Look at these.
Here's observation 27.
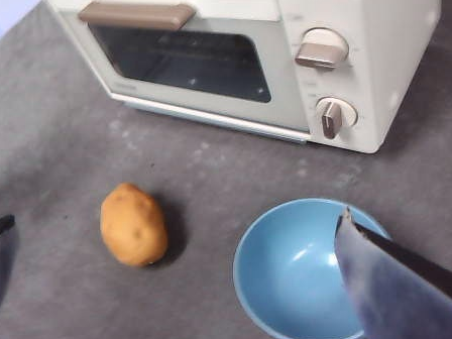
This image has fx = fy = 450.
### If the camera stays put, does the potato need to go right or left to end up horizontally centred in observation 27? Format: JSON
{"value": "right"}

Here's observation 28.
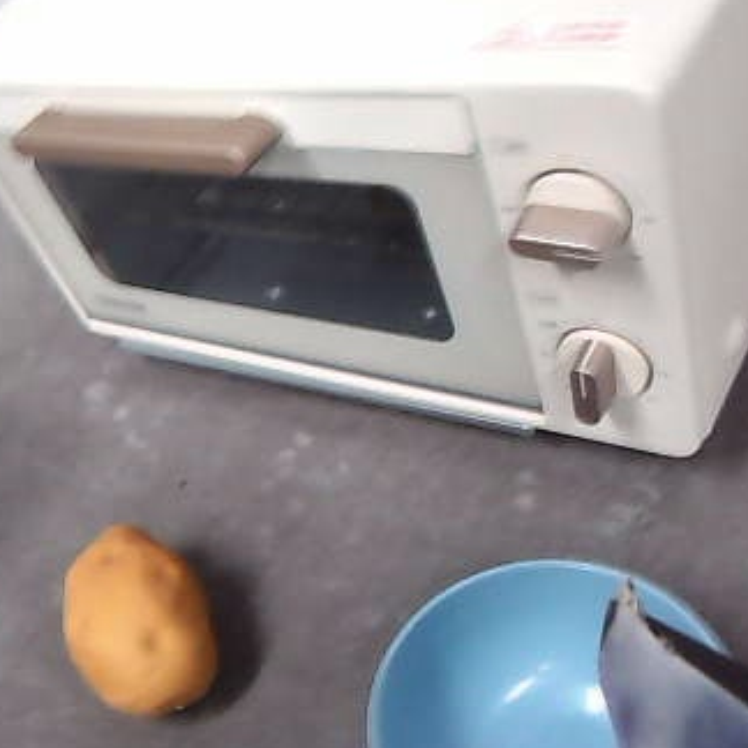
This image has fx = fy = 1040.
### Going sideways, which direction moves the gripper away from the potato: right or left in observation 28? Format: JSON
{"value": "right"}

